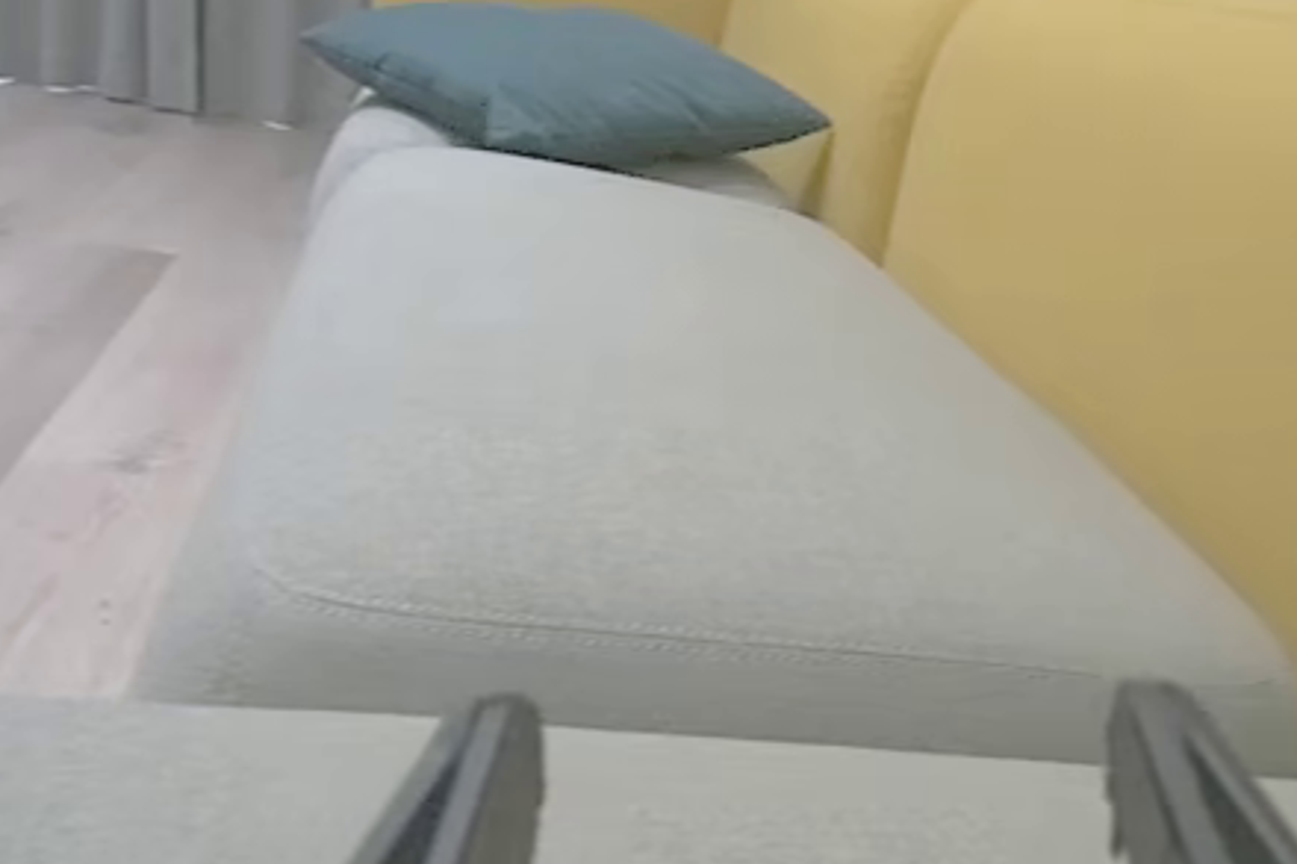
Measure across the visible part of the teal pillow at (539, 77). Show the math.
Actual size ≈ 65.2 cm
Opposite edges: (304, 40), (825, 123)
Size in pixels = √((825 − 304)² + (123 − 40)²) = 528 px
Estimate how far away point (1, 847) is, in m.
0.34
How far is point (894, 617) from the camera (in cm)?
66.5
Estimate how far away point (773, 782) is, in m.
0.45
